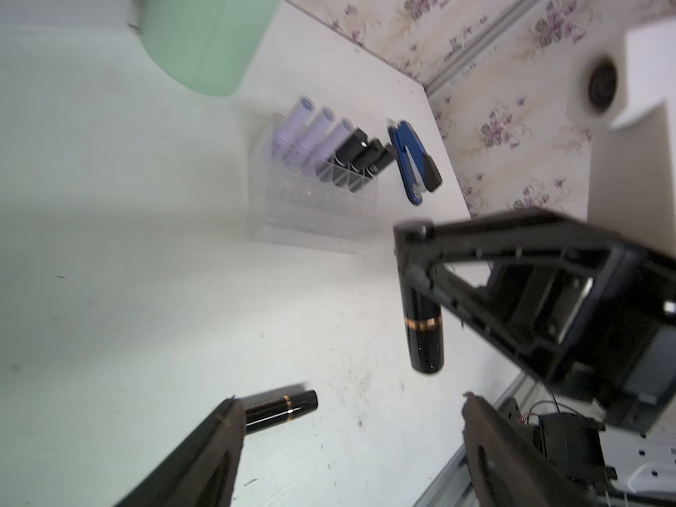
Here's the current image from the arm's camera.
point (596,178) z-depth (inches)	5
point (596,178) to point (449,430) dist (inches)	15
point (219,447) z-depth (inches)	3
